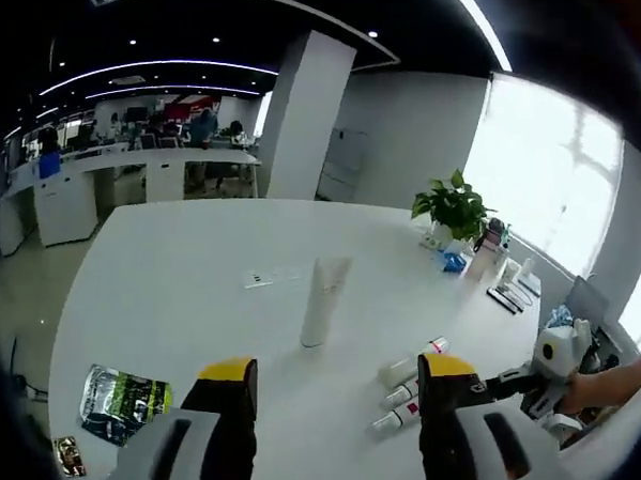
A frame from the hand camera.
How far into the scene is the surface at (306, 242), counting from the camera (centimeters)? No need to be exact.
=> 70 cm
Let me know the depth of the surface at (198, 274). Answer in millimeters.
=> 445 mm
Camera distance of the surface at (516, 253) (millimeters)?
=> 1517 mm
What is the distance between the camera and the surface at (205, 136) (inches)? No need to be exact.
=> 131 in
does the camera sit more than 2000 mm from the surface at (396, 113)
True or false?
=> true
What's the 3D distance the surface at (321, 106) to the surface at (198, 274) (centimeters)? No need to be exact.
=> 264 cm
